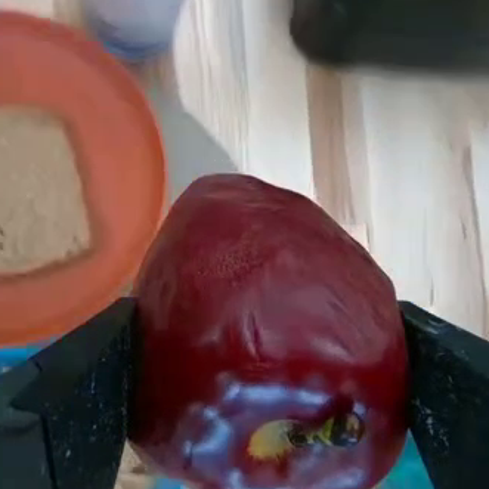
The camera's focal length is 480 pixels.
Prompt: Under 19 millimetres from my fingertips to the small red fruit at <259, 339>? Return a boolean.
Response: false

